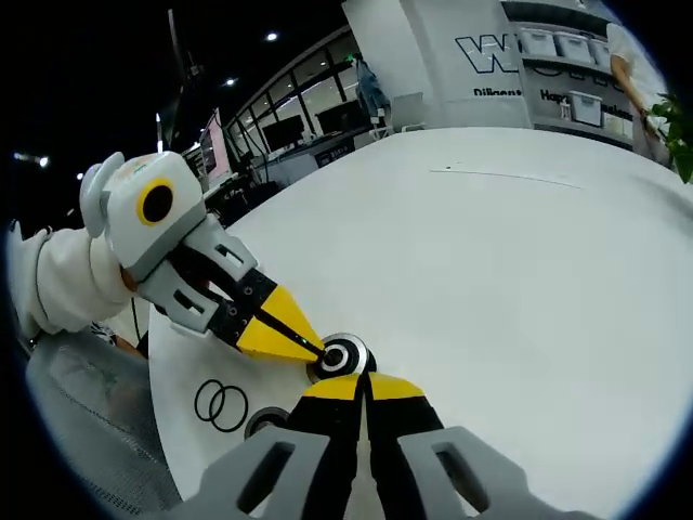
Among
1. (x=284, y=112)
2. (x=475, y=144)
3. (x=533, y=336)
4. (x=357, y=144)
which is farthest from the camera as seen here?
(x=284, y=112)

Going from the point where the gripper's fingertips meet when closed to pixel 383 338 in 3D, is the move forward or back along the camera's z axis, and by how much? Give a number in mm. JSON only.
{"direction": "forward", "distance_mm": 32}

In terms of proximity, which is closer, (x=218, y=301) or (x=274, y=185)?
(x=218, y=301)

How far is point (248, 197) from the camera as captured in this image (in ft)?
9.169

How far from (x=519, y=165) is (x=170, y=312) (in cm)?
51.9

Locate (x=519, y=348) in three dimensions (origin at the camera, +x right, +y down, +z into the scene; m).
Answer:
(0.103, 0.052, 0.112)

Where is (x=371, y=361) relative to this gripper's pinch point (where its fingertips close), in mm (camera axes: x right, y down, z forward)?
(5, -4, 7)

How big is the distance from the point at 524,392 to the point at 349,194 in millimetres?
406

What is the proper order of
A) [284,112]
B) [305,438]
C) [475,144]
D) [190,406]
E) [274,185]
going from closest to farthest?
[305,438] → [190,406] → [475,144] → [274,185] → [284,112]

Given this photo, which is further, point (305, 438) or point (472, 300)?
point (472, 300)

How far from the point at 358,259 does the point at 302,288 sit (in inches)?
2.63

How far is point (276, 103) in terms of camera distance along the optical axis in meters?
3.676

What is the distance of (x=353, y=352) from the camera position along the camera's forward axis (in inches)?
5.22

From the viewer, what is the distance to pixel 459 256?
7.74 inches

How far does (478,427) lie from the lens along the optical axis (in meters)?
0.087

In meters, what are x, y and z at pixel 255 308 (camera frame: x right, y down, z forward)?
(-0.061, 0.025, 0.127)

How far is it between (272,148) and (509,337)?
2.832 metres

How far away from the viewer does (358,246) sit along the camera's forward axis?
10.37 inches

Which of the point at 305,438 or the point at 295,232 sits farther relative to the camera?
the point at 295,232

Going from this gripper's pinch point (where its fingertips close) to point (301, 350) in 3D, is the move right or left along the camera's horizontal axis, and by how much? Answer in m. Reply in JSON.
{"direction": "left", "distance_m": 0.037}

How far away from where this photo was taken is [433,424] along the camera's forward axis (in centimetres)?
6.2

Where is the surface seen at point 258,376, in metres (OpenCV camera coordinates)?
(-0.081, 0.090, 0.161)

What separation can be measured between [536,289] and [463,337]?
74 mm

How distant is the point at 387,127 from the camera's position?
2106mm

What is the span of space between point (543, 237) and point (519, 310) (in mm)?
101

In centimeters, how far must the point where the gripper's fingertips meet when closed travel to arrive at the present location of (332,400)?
4.8

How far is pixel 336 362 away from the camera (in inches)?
5.10
